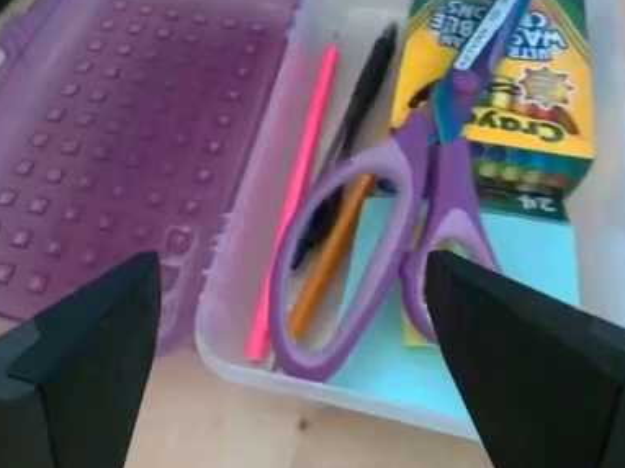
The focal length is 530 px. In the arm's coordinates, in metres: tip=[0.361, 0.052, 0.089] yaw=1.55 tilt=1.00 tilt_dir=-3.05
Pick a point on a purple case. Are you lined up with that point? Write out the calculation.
Purple case: pixel (77, 172)
Where the gripper would land if lowered vertically: (319, 379)
Offset right in the picture ≈ -0.109 m
Offset up in the picture ≈ 0.108 m
Picture right, in the arm's axes = (cos(yaw), sin(yaw)) = (cos(1.55), sin(1.55)) = (0.021, 1.000)
Picture up, in the arm's axes = (-sin(yaw), cos(yaw)) = (-1.000, 0.021)
Move = offset right · picture right + offset up · picture up = -0.109 · (0.021, 1.000) + 0.108 · (-1.000, 0.021) = (-0.110, -0.107) m
New position = tip + move = (0.361, 0.052) + (-0.110, -0.107) = (0.251, -0.055) m
Length of the move = √((-0.110)² + (-0.107)²) = 0.153 m
Lined up (within 0.02 m)? 0.153 ≥ 0.02, so no
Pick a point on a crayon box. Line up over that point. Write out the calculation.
Crayon box: pixel (529, 128)
Where the gripper would land if lowered vertically: (319, 379)
Offset right in the picture ≈ 0.081 m
Offset up in the picture ≈ 0.080 m
Picture right, in the arm's axes = (cos(yaw), sin(yaw)) = (cos(1.55), sin(1.55)) = (0.021, 1.000)
Picture up, in the arm's axes = (-sin(yaw), cos(yaw)) = (-1.000, 0.021)
Move = offset right · picture right + offset up · picture up = 0.081 · (0.021, 1.000) + 0.080 · (-1.000, 0.021) = (-0.078, 0.083) m
New position = tip + move = (0.361, 0.052) + (-0.078, 0.083) = (0.283, 0.135) m
Length of the move = √((-0.078)² + 0.083²) = 0.114 m
Lined up already (within 0.02 m)? 0.114 ≥ 0.02, so no
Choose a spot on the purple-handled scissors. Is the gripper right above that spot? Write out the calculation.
Purple-handled scissors: pixel (419, 161)
Where the gripper would land if lowered vertically: (319, 379)
Offset right in the picture ≈ 0.040 m
Offset up in the picture ≈ 0.063 m
Picture right, in the arm's axes = (cos(yaw), sin(yaw)) = (cos(1.55), sin(1.55)) = (0.021, 1.000)
Picture up, in the arm's axes = (-sin(yaw), cos(yaw)) = (-1.000, 0.021)
Move = offset right · picture right + offset up · picture up = 0.040 · (0.021, 1.000) + 0.063 · (-1.000, 0.021) = (-0.062, 0.041) m
New position = tip + move = (0.361, 0.052) + (-0.062, 0.041) = (0.299, 0.093) m
Length of the move = √((-0.062)² + 0.041²) = 0.074 m
Lined up (within 0.02 m)? 0.074 ≥ 0.02, so no
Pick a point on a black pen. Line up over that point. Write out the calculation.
Black pen: pixel (380, 58)
Where the gripper would land if lowered vertically: (319, 379)
Offset right in the picture ≈ 0.040 m
Offset up in the picture ≈ 0.150 m
Picture right, in the arm's axes = (cos(yaw), sin(yaw)) = (cos(1.55), sin(1.55)) = (0.021, 1.000)
Picture up, in the arm's axes = (-sin(yaw), cos(yaw)) = (-1.000, 0.021)
Move = offset right · picture right + offset up · picture up = 0.040 · (0.021, 1.000) + 0.150 · (-1.000, 0.021) = (-0.149, 0.043) m
New position = tip + move = (0.361, 0.052) + (-0.149, 0.043) = (0.212, 0.095) m
Length of the move = √((-0.149)² + 0.043²) = 0.155 m
Lined up already (within 0.02 m)? 0.155 ≥ 0.02, so no
